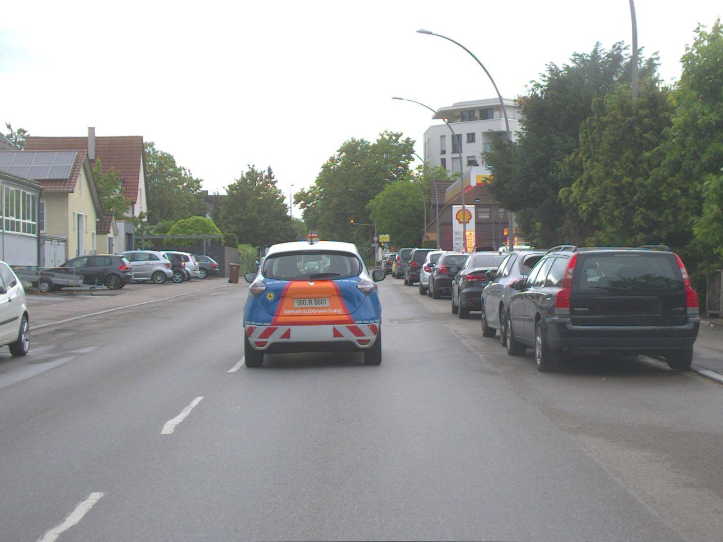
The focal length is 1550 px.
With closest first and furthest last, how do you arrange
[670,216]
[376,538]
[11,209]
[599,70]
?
[376,538] < [670,216] < [599,70] < [11,209]

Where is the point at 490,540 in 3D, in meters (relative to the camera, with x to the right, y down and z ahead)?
(0.66, 1.37, 7.92)

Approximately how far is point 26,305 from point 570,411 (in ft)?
35.7

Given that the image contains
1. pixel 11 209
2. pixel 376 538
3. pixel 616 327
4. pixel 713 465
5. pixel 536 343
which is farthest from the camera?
pixel 11 209

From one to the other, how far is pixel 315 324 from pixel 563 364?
2942 millimetres

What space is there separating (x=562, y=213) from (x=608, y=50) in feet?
19.7

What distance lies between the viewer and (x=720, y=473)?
33.0ft

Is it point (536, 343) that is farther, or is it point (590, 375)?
point (536, 343)

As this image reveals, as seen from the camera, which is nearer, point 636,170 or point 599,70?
point 636,170

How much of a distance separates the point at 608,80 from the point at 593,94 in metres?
0.78

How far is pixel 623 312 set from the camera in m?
17.2

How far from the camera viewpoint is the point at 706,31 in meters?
23.5

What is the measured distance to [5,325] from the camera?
21112 mm

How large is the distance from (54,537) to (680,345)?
1078 centimetres

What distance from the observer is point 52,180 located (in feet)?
221

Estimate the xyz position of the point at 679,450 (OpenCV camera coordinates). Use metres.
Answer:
(2.30, 1.28, 11.16)

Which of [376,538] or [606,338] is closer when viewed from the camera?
[376,538]

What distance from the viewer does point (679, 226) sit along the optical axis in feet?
104

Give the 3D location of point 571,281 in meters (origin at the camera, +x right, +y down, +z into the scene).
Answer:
(2.36, 0.12, 17.36)

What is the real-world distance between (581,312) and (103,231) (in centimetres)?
6435

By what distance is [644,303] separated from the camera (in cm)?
1740

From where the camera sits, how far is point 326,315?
18.3 metres

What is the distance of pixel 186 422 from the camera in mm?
13146
